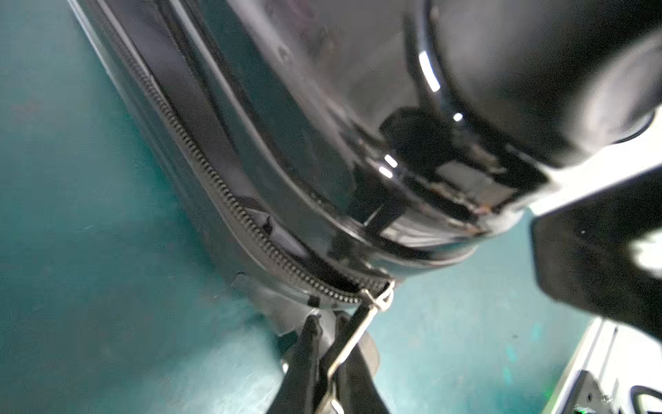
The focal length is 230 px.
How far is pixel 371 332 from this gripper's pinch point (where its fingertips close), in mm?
155

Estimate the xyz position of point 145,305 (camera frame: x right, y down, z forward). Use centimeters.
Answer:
(-12.7, 6.6, 16.0)

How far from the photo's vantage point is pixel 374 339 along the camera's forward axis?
226 mm

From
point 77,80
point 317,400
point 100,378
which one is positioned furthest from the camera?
point 77,80

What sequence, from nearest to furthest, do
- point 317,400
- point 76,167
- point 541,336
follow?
point 317,400 → point 76,167 → point 541,336

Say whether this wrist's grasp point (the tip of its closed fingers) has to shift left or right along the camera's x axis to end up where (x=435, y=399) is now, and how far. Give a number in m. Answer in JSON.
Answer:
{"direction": "right", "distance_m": 0.107}

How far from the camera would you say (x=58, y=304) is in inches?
5.60

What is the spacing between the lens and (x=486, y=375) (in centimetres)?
27.2

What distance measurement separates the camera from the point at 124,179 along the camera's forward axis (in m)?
0.183

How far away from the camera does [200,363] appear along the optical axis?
0.531ft

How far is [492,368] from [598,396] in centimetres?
20.7

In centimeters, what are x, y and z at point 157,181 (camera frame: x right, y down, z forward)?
(-14.3, -1.7, 19.2)

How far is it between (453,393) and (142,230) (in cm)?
32.7

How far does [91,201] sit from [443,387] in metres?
0.351

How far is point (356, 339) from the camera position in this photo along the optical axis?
0.079 m

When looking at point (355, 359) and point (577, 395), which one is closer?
point (355, 359)

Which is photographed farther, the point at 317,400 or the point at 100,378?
the point at 100,378

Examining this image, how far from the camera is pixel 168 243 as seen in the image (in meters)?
0.180

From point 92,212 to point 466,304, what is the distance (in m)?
0.393

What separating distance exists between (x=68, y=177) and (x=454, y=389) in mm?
390

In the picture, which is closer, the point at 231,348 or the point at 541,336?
the point at 231,348

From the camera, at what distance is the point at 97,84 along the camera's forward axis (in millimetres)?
200

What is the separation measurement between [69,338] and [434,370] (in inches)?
11.88

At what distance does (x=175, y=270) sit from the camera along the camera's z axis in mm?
175

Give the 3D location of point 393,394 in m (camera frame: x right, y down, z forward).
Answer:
(0.061, 0.167, 0.214)

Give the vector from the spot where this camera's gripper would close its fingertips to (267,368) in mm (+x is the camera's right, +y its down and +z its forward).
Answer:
(-48, 69, 83)

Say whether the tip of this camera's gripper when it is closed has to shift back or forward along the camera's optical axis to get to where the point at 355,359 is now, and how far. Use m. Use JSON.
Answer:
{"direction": "back", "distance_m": 0.024}
